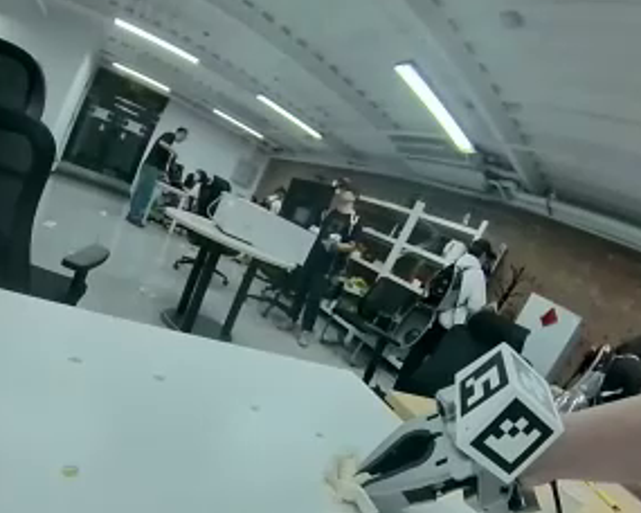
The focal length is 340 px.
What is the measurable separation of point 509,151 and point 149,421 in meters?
3.793

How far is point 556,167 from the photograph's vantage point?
10.490 feet

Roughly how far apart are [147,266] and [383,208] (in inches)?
123.07

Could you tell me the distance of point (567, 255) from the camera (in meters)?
3.220

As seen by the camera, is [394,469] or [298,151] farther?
[298,151]

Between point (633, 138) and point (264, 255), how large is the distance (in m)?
2.892

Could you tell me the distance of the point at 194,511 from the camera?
0.193 meters

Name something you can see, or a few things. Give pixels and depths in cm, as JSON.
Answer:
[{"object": "tissue", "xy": [349, 487], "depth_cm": 27.3}]

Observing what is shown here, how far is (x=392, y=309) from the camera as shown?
142.71 inches

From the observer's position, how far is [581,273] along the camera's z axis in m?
3.040

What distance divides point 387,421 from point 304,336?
9.482 feet

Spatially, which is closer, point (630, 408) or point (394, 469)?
point (630, 408)

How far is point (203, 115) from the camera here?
5873 mm

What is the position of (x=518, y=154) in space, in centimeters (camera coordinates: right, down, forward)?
(197.7, -114.0, 327.5)

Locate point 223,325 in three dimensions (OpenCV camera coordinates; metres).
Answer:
(-0.790, 0.531, 2.690)

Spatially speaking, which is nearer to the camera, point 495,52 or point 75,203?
point 495,52

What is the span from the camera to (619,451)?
0.595 ft

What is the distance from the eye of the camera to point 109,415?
0.253m
